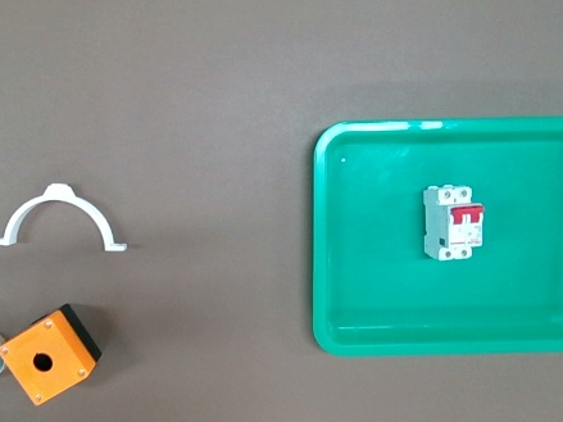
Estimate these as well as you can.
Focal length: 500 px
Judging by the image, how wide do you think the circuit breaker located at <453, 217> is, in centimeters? 5.9 cm.
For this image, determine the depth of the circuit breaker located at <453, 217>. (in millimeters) 502 mm.
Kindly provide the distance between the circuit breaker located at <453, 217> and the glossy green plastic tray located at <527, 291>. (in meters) 0.169 m.
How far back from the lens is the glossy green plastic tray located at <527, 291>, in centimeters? 58.1 cm.
